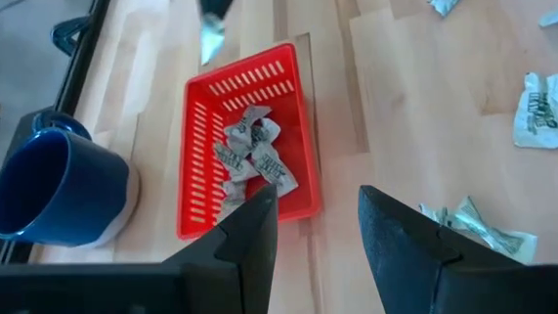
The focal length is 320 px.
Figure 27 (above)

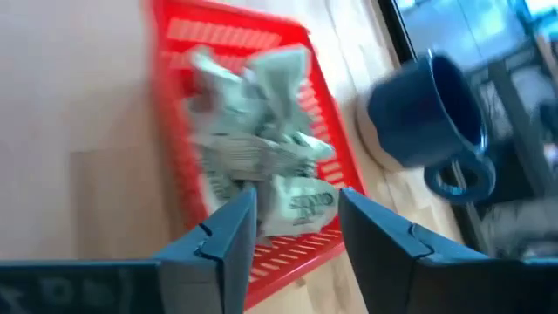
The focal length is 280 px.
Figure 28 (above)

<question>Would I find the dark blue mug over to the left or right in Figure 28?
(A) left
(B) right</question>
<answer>(B) right</answer>
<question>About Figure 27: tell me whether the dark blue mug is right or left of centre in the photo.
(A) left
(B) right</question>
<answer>(A) left</answer>
